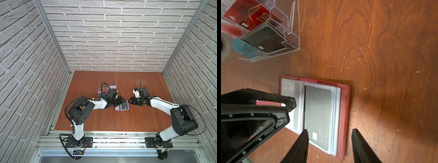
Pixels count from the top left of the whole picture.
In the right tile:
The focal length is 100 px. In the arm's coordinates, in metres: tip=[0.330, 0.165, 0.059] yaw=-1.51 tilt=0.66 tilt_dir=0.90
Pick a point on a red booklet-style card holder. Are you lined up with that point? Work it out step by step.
Red booklet-style card holder: pixel (344, 114)
Spot straight below the gripper: (344, 117)
Offset right in the image ≈ -0.001 m
Offset up in the image ≈ 0.004 m
Image right, in the arm's axes = (cos(yaw), sin(yaw)) = (cos(-1.51), sin(-1.51)) = (0.061, -0.998)
Image up, in the arm's axes = (-sin(yaw), cos(yaw)) = (0.998, 0.061)
Move = offset right × image right + offset up × image up = -0.001 × (0.061, -0.998) + 0.004 × (0.998, 0.061) = (0.004, 0.001) m
New position = tip + move = (0.330, 0.165) + (0.004, 0.001) = (0.334, 0.166) m
Length of the move = √(0.004² + 0.001²) = 0.004 m
Lined up (within 0.02 m)? 0.004 < 0.02, so yes
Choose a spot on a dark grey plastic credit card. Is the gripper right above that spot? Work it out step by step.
Dark grey plastic credit card: pixel (317, 114)
Spot straight below the gripper: (344, 117)
Offset right in the image ≈ -0.045 m
Offset up in the image ≈ -0.004 m
Image right, in the arm's axes = (cos(yaw), sin(yaw)) = (cos(-1.51), sin(-1.51)) = (0.061, -0.998)
Image up, in the arm's axes = (-sin(yaw), cos(yaw)) = (0.998, 0.061)
Move = offset right × image right + offset up × image up = -0.045 × (0.061, -0.998) + (-0.004) × (0.998, 0.061) = (-0.007, 0.045) m
New position = tip + move = (0.330, 0.165) + (-0.007, 0.045) = (0.323, 0.210) m
Length of the move = √((-0.007)² + 0.045²) = 0.046 m
Lined up (within 0.02 m)? 0.046 ≥ 0.02, so no
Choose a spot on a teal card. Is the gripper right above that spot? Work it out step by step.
Teal card: pixel (243, 47)
Spot straight below the gripper: (344, 117)
Offset right in the image ≈ -0.236 m
Offset up in the image ≈ 0.114 m
Image right, in the arm's axes = (cos(yaw), sin(yaw)) = (cos(-1.51), sin(-1.51)) = (0.061, -0.998)
Image up, in the arm's axes = (-sin(yaw), cos(yaw)) = (0.998, 0.061)
Move = offset right × image right + offset up × image up = -0.236 × (0.061, -0.998) + 0.114 × (0.998, 0.061) = (0.099, 0.242) m
New position = tip + move = (0.330, 0.165) + (0.099, 0.242) = (0.429, 0.407) m
Length of the move = √(0.099² + 0.242²) = 0.261 m
Lined up (within 0.02 m)? 0.261 ≥ 0.02, so no
